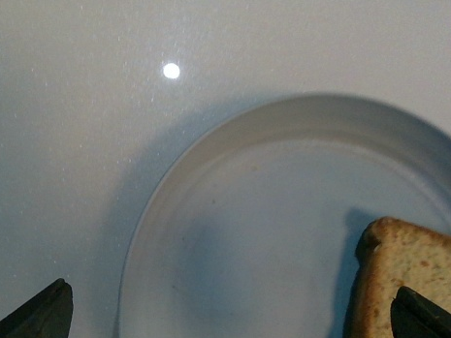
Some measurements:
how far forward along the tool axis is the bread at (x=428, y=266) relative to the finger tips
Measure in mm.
58 mm ahead.
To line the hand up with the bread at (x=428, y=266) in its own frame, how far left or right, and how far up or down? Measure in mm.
Go 95 mm right and 36 mm down.
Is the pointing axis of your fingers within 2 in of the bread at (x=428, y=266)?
no
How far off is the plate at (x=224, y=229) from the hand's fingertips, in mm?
My estimate: 82 mm.
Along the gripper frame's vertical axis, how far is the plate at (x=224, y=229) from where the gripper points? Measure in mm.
The gripper should go 28 mm down.
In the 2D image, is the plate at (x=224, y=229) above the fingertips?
Yes.
